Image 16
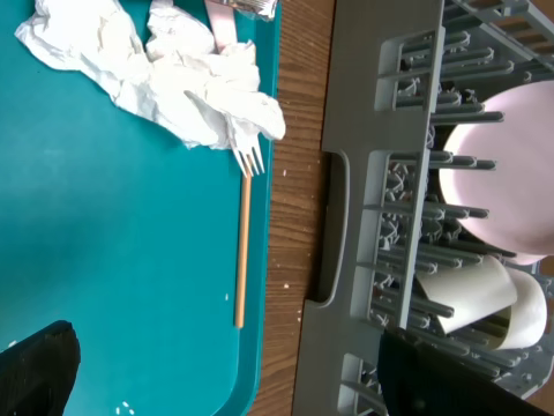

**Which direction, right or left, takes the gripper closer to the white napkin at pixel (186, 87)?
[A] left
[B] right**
A

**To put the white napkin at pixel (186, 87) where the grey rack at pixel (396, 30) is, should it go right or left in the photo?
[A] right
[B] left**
A

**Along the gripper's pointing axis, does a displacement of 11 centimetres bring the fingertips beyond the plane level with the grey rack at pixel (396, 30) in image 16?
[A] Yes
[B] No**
B

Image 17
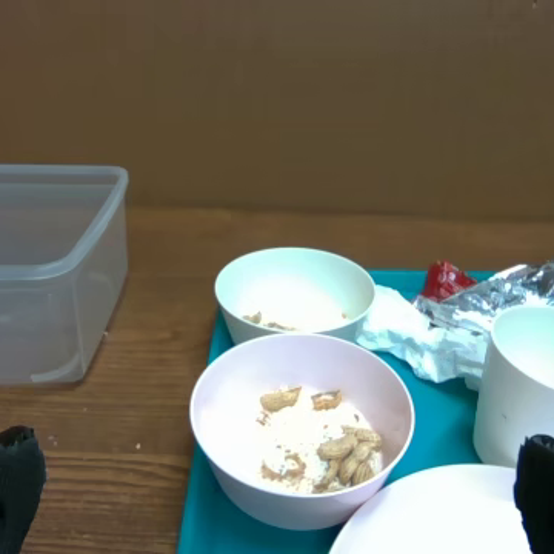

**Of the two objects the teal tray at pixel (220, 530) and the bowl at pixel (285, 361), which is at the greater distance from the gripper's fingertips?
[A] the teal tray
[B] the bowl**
B

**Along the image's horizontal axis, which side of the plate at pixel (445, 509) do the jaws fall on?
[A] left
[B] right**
A

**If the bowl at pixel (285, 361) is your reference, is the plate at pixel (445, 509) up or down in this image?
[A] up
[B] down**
B

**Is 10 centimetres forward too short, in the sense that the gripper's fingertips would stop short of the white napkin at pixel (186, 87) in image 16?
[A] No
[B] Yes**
B

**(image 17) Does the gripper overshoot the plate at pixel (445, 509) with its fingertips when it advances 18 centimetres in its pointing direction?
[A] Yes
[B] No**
A

